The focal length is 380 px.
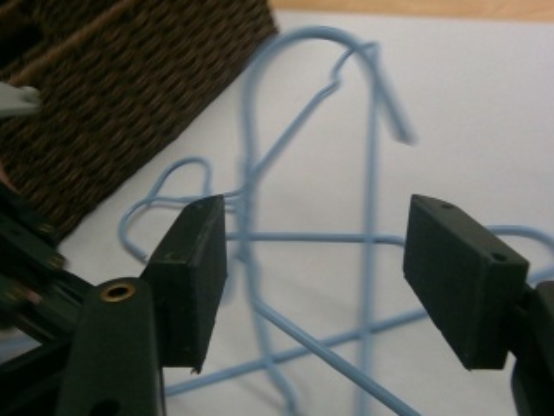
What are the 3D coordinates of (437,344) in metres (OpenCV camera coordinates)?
(0.083, 0.071, 0.194)

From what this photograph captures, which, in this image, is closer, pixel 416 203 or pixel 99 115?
pixel 416 203

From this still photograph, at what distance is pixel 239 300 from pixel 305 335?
0.164 feet

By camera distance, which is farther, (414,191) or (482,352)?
(414,191)

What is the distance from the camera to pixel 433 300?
0.087 m

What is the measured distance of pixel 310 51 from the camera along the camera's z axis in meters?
0.400

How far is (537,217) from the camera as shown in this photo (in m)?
0.219

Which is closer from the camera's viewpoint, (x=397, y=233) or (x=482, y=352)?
(x=482, y=352)

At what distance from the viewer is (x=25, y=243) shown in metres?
0.179

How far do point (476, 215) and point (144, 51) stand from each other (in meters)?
0.289

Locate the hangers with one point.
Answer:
(250,156)

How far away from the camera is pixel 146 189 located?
337 mm

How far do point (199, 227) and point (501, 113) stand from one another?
27.5 centimetres

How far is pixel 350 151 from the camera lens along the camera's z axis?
295 millimetres

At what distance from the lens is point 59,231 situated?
0.319 m

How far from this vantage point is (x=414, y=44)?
35.9 cm

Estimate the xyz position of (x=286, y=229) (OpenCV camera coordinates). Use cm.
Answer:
(0.7, 1.5, 26.7)

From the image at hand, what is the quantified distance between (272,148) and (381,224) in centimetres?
12.1
